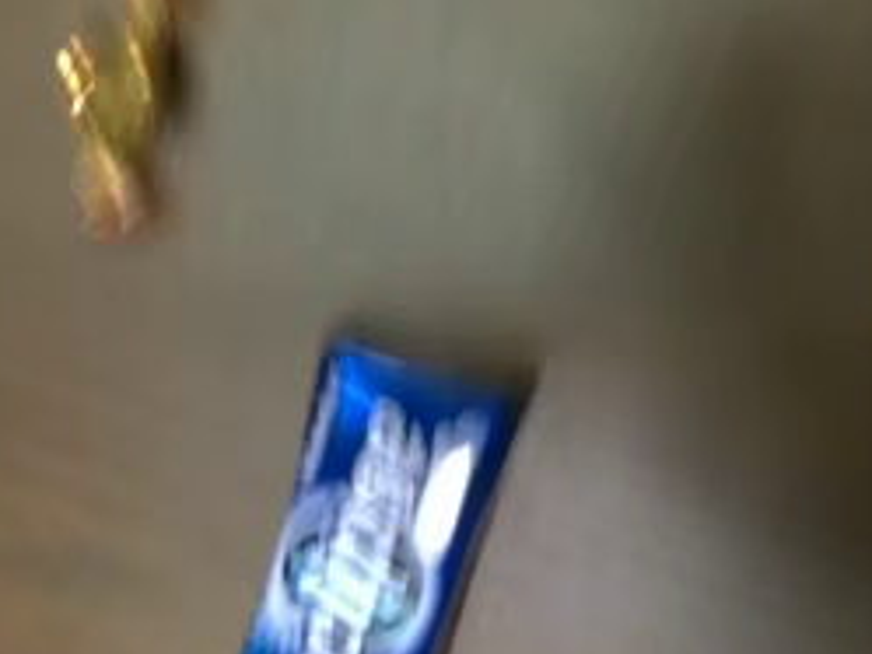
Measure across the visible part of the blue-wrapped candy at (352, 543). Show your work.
Physical size ≈ 3.5 cm
Endpoints: (283, 524), (472, 578)
Apparent size = √((472 - 283)² + (578 - 524)²) = 197 px
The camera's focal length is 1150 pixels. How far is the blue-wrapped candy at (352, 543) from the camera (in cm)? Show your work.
Distance = focal length × physical size / apparent size = 1150 × 3.5 / 197 = 20.4 cm
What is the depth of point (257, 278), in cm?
23.7
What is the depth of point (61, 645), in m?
0.25
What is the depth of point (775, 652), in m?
0.22
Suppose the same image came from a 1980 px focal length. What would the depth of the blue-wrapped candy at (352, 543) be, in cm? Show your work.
Distance = focal length × physical size / apparent size = 1980 × 3.5 / 197 = 35.2 cm
